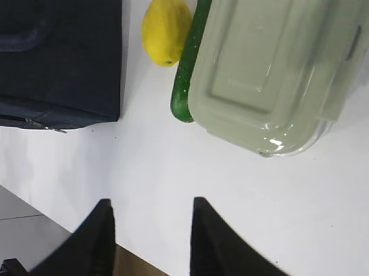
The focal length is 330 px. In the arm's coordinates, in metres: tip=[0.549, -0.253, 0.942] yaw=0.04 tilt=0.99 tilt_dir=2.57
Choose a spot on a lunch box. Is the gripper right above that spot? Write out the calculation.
Lunch box: at (266, 68)
Spot straight below the gripper: (334, 197)
Offset right in the image: about -0.012 m
Offset up in the image: about 0.080 m
Image right, in the arm's axes = (cos(yaw), sin(yaw)) = (cos(0.04), sin(0.04)) = (0.999, 0.040)
Image up, in the arm's axes = (-sin(yaw), cos(yaw)) = (-0.040, 0.999)
Move = offset right * image right + offset up * image up = -0.012 * (0.999, 0.040) + 0.080 * (-0.040, 0.999) = (-0.015, 0.079) m
New position = tip + move = (0.549, -0.253) + (-0.015, 0.079) = (0.534, -0.174) m
Distance to move = sqrt((-0.015)^2 + 0.079^2) = 0.080 m
Lined up (within 0.02 m)? 0.080 >= 0.02, so no
